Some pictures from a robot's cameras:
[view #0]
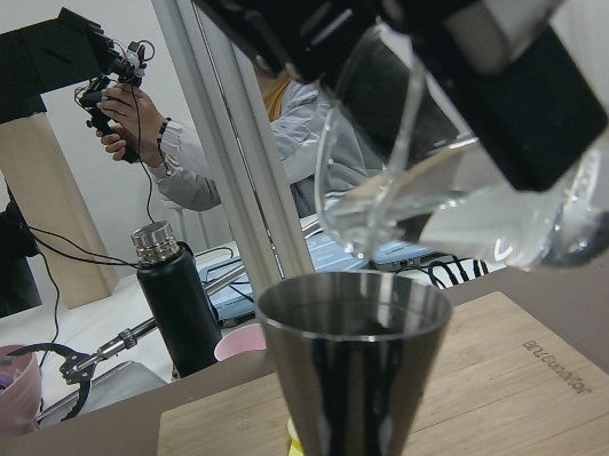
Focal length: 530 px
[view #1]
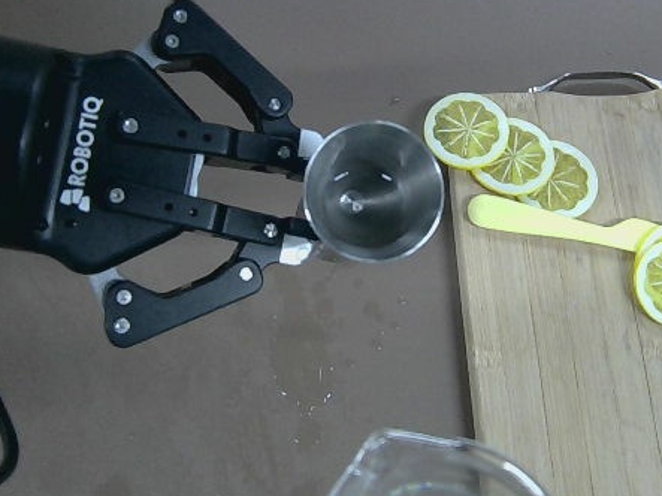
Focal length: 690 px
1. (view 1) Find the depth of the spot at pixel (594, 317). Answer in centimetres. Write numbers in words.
Forty-four centimetres
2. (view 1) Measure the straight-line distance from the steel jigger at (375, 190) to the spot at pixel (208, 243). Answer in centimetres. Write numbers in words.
Twenty-three centimetres
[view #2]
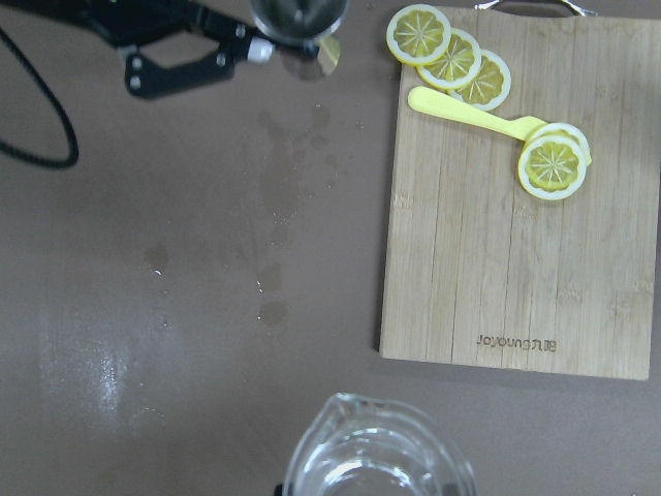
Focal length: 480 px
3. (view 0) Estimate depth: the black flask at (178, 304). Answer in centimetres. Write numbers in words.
Sixty-six centimetres
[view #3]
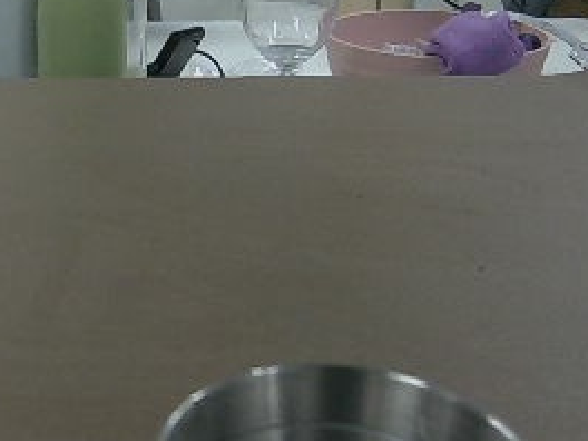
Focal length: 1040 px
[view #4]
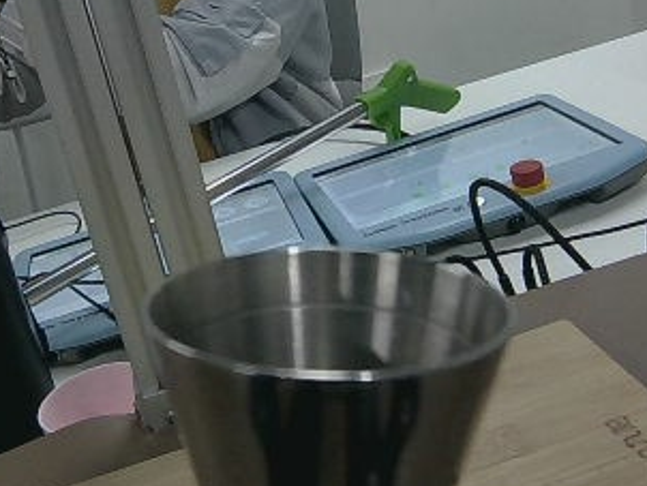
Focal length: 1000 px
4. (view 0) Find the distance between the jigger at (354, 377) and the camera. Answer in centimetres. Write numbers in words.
Thirteen centimetres
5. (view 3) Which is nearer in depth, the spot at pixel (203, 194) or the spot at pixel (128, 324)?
The spot at pixel (128, 324)
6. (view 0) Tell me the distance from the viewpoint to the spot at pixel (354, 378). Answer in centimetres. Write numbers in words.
Thirteen centimetres
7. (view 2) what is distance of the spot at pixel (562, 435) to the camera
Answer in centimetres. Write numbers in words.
Forty-four centimetres
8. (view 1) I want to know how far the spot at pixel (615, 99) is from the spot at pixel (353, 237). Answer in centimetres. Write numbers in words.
Thirty-two centimetres
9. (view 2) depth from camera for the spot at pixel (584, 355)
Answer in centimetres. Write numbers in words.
Forty-three centimetres
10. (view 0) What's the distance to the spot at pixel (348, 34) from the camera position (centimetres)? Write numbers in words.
Seventeen centimetres
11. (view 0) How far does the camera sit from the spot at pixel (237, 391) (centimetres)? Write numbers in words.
Forty-seven centimetres
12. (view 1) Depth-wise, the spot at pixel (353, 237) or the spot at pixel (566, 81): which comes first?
The spot at pixel (353, 237)
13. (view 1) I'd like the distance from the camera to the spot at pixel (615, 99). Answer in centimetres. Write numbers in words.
Forty-eight centimetres
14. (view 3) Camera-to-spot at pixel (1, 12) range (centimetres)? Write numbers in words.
Seventy-eight centimetres
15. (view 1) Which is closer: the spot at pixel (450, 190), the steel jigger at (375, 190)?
The steel jigger at (375, 190)
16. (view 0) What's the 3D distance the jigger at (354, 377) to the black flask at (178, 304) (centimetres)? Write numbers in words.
Fifty-five centimetres
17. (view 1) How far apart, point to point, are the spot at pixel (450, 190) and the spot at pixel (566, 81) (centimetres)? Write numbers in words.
Thirteen centimetres
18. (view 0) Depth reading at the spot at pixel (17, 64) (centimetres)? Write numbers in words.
Ninety-seven centimetres
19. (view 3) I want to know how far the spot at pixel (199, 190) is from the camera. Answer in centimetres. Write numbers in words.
Fifty-three centimetres
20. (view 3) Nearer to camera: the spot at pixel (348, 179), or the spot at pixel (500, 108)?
The spot at pixel (348, 179)
